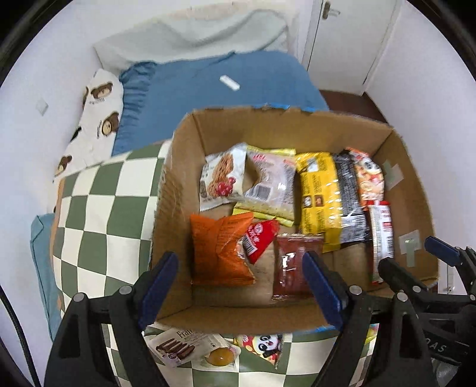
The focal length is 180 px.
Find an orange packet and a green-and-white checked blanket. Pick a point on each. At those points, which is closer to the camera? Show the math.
Orange packet: pixel (220, 250), depth ≈ 19.6 cm
Green-and-white checked blanket: pixel (98, 214), depth ≈ 26.9 cm
Comparison: 19.6 < 26.9
Answer: orange packet
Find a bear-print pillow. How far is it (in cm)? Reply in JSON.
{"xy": [98, 118], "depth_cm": 73.9}
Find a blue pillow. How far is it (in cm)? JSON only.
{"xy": [214, 86], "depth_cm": 88.1}
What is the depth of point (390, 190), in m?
0.229
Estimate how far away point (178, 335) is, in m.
0.196
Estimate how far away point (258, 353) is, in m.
0.166
